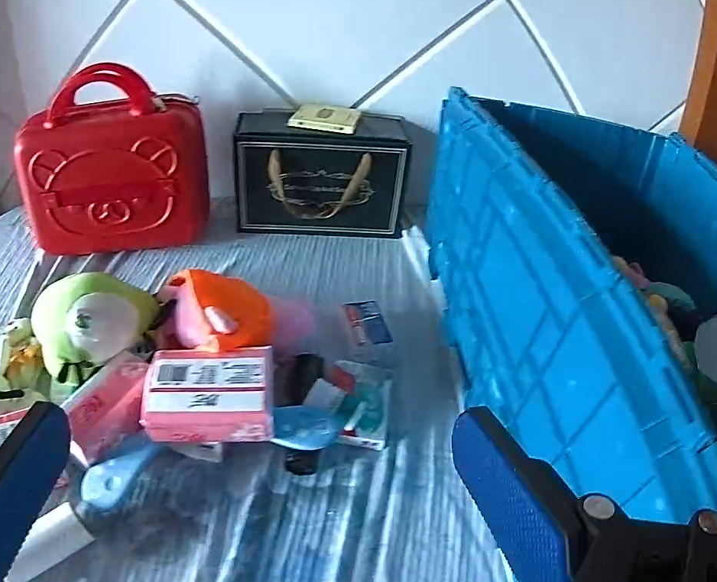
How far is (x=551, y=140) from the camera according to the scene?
0.59m

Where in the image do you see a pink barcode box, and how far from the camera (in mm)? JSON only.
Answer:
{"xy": [206, 395], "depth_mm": 394}

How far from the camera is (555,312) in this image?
30.1 cm

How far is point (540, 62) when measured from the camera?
2.444ft

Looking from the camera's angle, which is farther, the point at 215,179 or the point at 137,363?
the point at 215,179

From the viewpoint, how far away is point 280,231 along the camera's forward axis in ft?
2.56

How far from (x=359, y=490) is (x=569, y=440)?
0.840 ft

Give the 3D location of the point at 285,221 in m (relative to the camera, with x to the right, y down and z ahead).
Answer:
(-0.120, -0.115, 0.771)

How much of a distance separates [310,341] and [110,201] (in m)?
0.37

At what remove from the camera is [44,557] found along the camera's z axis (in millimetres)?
307

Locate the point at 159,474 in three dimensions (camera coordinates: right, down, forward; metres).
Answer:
(-0.199, 0.195, 0.431)

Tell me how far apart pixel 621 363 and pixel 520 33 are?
0.70m

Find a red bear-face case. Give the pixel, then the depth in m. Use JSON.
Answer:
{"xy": [110, 173], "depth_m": 0.591}

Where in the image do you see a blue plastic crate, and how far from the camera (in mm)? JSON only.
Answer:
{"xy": [549, 307], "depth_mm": 308}

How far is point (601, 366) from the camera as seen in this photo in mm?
244

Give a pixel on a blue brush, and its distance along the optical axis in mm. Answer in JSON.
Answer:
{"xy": [121, 471], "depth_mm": 383}

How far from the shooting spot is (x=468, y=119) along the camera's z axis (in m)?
0.48

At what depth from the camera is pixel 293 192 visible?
2.417 feet

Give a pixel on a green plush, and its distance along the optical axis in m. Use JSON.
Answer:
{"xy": [91, 318], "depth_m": 0.395}

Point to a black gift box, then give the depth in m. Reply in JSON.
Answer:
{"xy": [324, 181], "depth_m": 0.729}

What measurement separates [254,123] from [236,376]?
0.46 meters

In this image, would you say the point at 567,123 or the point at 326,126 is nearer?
the point at 567,123

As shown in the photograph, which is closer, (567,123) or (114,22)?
(567,123)
